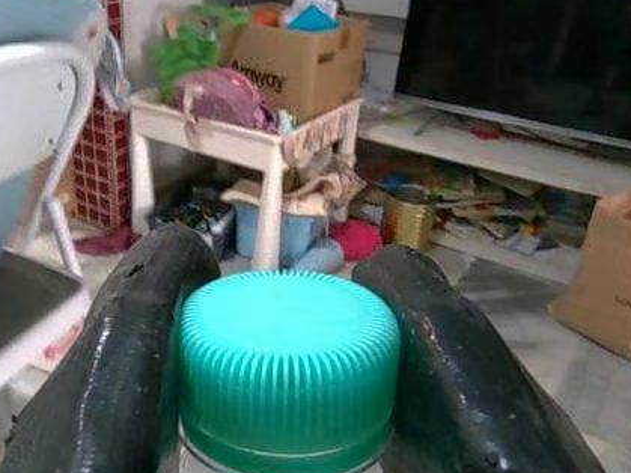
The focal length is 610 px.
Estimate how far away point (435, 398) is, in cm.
6.6
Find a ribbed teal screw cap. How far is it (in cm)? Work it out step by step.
Location: (289, 354)
Edges: (184, 376), (395, 376)
Size in pixels = 395 - 184 = 211 px
Physical size: about 2.5 cm
Distance from the camera = focal length * physical size / size in pixels = 610 * 2.5 / 211 = 7.2 cm
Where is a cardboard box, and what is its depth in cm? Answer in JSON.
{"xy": [320, 62], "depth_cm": 146.8}
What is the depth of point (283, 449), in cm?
7.0
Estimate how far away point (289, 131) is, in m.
1.439
